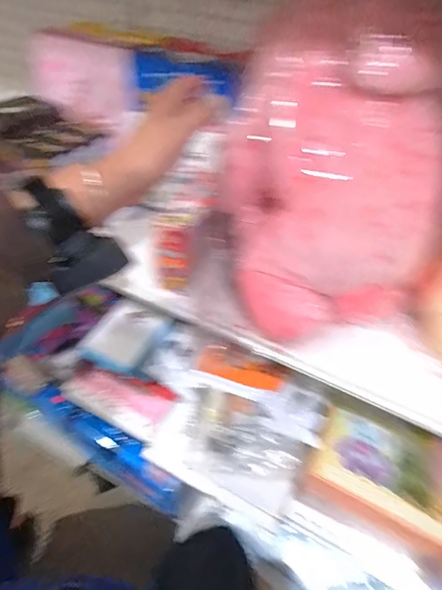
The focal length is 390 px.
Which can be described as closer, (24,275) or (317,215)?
(24,275)

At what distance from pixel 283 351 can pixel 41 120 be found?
47.1 centimetres

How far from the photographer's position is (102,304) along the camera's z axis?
818mm

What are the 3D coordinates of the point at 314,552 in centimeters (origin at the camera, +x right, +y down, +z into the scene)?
(14.8, 41.2, 65.0)

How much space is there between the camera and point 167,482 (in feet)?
3.041

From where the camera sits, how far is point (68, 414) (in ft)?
3.290

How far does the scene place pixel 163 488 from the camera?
0.930 metres

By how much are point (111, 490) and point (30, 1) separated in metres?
1.197

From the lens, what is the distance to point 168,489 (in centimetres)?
92.8

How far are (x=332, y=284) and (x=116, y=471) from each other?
2.707 ft

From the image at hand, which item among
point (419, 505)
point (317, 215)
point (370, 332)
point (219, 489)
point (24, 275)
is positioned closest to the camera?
point (24, 275)

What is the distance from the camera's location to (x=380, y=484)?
590 mm

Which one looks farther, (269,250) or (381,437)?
(381,437)

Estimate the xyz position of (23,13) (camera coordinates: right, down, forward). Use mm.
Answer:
(-419, -599, 780)

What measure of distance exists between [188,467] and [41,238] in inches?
18.25

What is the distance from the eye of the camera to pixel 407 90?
1.055 feet

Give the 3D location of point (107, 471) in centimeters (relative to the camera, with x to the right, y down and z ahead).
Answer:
(-28.9, 44.4, 98.7)

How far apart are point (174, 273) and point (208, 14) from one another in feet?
1.282

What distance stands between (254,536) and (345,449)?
0.235m

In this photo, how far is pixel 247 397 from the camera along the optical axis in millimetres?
681

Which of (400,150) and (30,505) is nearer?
(400,150)

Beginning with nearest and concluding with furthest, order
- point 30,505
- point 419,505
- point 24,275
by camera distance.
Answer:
point 24,275 → point 419,505 → point 30,505

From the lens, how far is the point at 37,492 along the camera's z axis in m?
1.065
